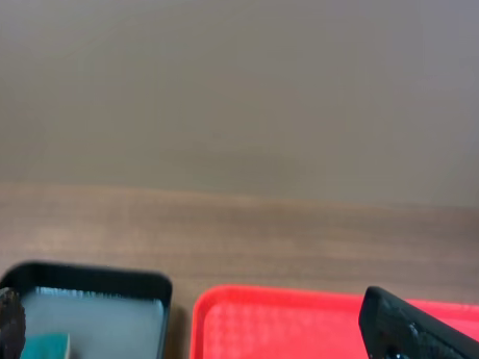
What would it take, sideways and vertically, for the arm to point at the sponge? Answer: Left: 5 in and down: 7 in
how far ahead along the gripper direction is the sponge Answer: 5 in
